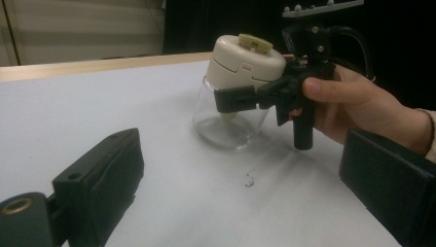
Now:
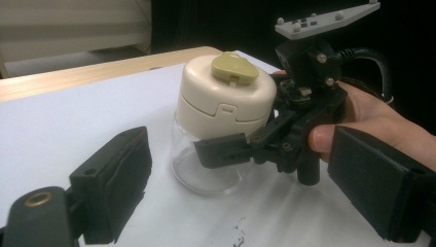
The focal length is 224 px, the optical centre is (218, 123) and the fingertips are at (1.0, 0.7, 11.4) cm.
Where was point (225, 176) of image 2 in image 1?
[237, 138]
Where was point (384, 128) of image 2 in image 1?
[359, 85]
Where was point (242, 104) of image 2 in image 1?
[258, 64]
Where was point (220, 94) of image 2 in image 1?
[243, 56]
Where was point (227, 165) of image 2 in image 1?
[238, 110]
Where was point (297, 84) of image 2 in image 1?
[297, 57]
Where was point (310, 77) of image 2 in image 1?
[306, 47]
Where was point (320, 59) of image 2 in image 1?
[313, 30]
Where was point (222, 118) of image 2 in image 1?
[242, 74]
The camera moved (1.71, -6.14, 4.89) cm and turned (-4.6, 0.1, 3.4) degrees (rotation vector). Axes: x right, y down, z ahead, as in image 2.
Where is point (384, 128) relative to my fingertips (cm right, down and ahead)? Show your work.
In image 1: (359, 85)
Lens distortion: small
With the camera's turn undone = (359, 85) rotated by (4.6, -0.1, -3.4) degrees = (358, 58)
Parallax in y = 58 − 128 = -70 px
Pixels from centre = 58 − 123 = -65 px
Depth = (focal length × move down − pixels from centre × move ahead) / parallax = (224 × (-6.14) − (-65) × 4.89) / (-70) = (-1375.36 − (-317.85)) / (-70) = -1057.51 / (-70) = 15.1 cm
Right of the camera = (x − centre x) × depth / focal length = (384 − 218) × 15.1 / 224 = 11.2 cm
Down from the camera = (y − centre y) × depth / focal length = (128 − 123) × 15.1 / 224 = 0.3 cm
Offset = (right, down, depth) − fingertips = (11.2, 0.3, 15.1) − (1.0, 0.7, 11.4) = (10.2, -0.4, 3.7) cm
Between the fingers? no
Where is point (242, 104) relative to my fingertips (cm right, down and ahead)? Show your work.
In image 1: (258, 64)
Lens distortion: small
With the camera's turn undone = (258, 64) rotated by (4.6, -0.1, -3.4) degrees = (254, 42)
Parallax in y = 42 − 104 = -62 px
Pixels from centre = 42 − 123 = -81 px
Depth = (focal length × move down − pixels from centre × move ahead) / parallax = (224 × (-6.14) − (-81) × 4.89) / (-62) = (-1375.36 − (-396.09)) / (-62) = -979.27 / (-62) = 15.8 cm
Right of the camera = (x − centre x) × depth / focal length = (242 − 218) × 15.8 / 224 = 1.7 cm
Down from the camera = (y − centre y) × depth / focal length = (104 − 123) × 15.8 / 224 = -1.3 cm
Offset = (right, down, depth) − fingertips = (1.7, -1.3, 15.8) − (1.0, 0.7, 11.4) = (0.7, -2.0, 4.4) cm
Between the fingers? no
